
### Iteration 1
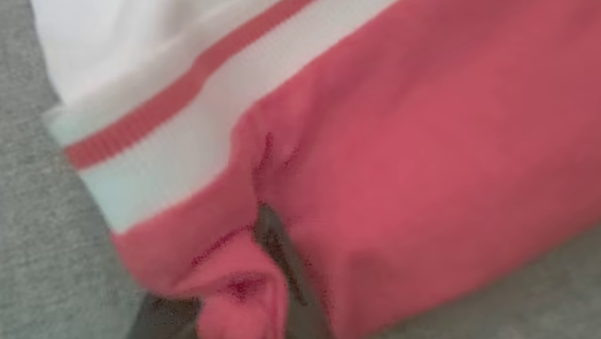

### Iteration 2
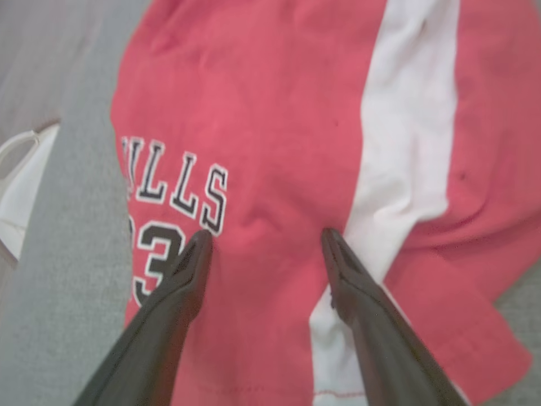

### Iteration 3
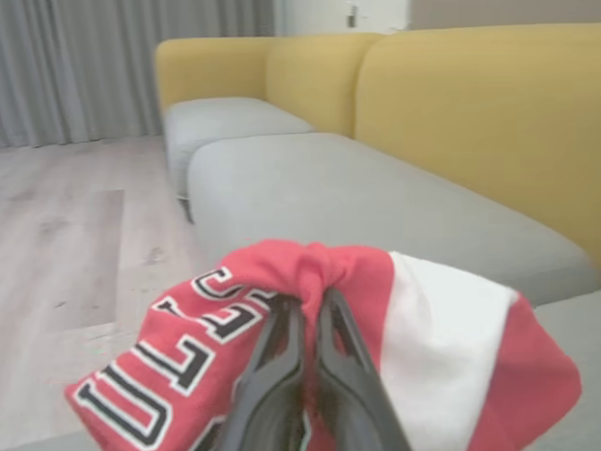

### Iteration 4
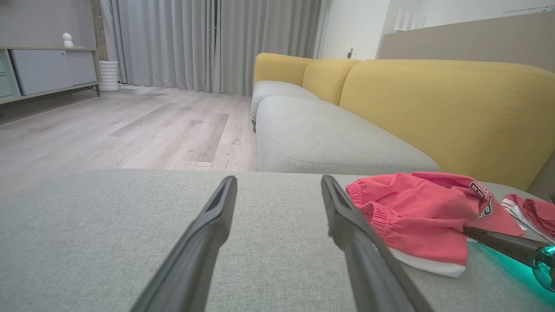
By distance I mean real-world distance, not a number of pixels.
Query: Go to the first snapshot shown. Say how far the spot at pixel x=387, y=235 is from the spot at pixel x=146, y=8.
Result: 0.053 metres
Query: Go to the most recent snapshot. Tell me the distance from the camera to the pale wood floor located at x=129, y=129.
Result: 1.522 metres
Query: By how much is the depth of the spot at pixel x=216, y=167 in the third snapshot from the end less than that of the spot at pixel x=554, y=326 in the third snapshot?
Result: 0.340 metres
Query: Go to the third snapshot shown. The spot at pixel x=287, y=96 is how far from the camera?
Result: 2.304 metres
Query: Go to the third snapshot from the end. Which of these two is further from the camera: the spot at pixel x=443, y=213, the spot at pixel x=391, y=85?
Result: The spot at pixel x=391, y=85
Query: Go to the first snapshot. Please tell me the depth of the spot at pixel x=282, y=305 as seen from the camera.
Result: 0.076 metres
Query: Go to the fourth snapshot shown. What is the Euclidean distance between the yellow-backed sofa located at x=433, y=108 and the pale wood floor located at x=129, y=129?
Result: 1.826 metres
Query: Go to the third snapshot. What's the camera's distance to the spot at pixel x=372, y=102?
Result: 1.507 metres
